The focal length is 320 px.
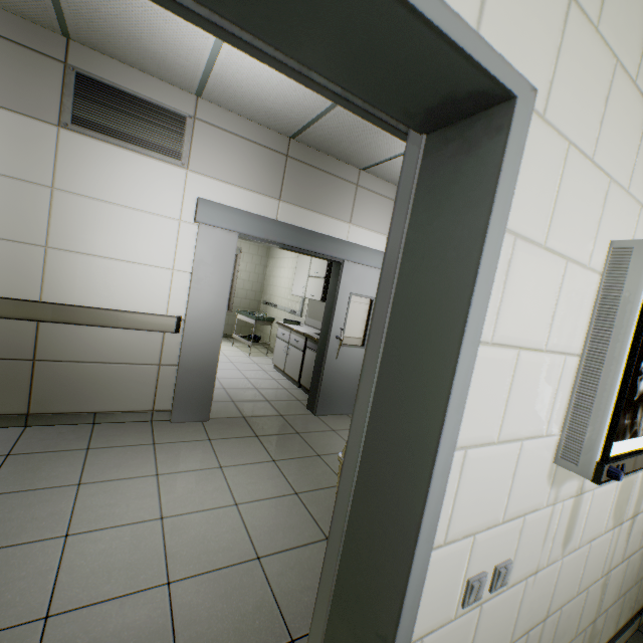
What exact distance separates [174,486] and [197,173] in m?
2.87

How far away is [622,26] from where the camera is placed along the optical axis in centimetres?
79

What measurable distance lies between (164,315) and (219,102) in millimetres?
2166

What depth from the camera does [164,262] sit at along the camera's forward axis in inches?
127

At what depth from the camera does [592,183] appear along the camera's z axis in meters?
0.84

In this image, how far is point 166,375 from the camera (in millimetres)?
3412

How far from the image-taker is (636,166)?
95 cm

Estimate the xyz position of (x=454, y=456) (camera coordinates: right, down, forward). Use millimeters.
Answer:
(307, 311, 741)

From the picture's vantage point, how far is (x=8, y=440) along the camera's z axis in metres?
2.64

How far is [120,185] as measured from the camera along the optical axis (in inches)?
116

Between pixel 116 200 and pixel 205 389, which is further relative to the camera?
pixel 205 389

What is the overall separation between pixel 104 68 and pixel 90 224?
1319mm

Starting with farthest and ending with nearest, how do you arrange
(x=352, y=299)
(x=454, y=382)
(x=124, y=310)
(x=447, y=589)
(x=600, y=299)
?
(x=352, y=299), (x=124, y=310), (x=600, y=299), (x=447, y=589), (x=454, y=382)

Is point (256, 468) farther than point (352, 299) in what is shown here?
No

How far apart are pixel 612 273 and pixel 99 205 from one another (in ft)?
11.7

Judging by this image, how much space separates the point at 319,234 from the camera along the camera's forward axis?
392 cm

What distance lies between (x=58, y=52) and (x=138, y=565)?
3778 mm

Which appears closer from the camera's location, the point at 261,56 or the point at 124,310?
the point at 261,56

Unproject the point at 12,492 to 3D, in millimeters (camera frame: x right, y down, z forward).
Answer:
(-2031, 1126, 2113)

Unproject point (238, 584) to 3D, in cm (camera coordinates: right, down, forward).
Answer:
(-46, 145, 177)

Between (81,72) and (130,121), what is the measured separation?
1.45 feet

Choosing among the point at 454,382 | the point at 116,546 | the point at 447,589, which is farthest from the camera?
the point at 116,546

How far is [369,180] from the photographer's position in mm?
4250
